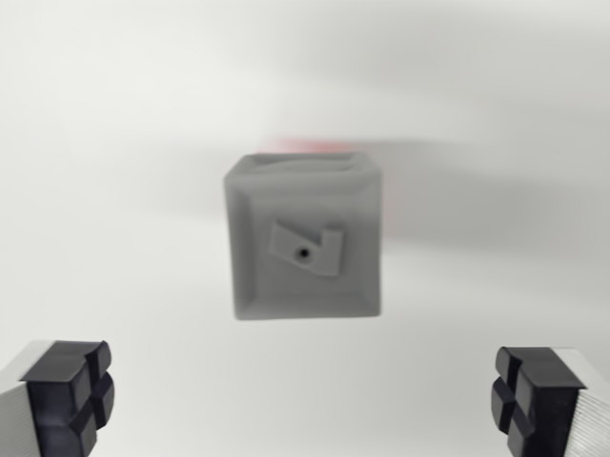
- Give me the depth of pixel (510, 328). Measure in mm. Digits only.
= 294
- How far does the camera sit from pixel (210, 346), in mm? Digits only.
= 300
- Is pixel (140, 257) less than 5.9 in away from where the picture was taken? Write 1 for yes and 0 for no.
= 0
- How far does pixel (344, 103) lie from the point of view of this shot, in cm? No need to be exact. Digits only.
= 26
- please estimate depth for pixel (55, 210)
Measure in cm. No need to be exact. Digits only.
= 28
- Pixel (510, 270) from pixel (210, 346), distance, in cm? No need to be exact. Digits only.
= 19
